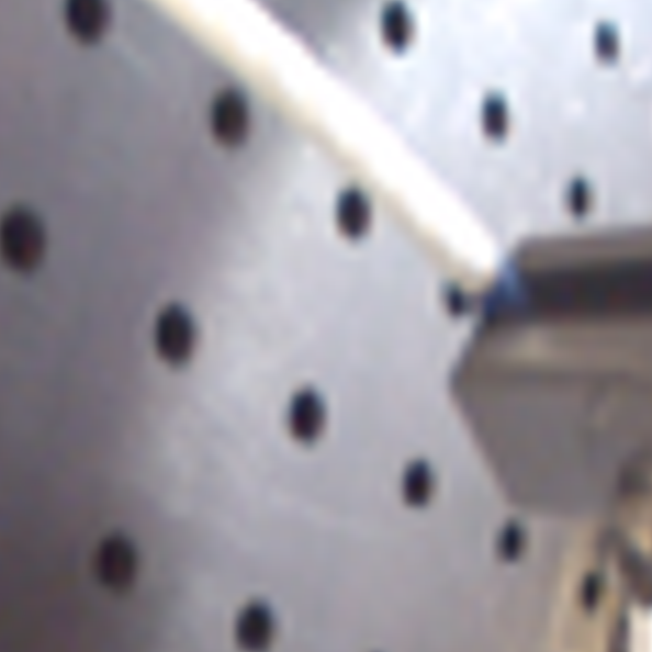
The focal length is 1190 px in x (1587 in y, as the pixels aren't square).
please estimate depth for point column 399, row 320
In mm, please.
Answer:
Depth: 185 millimetres.
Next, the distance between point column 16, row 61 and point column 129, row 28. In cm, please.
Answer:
It's about 1.7 centimetres.
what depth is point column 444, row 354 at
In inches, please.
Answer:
Looks like 7.5 inches.
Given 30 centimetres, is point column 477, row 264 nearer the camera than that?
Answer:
yes
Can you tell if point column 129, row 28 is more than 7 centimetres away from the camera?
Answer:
yes
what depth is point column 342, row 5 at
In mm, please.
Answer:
177 millimetres from the camera.
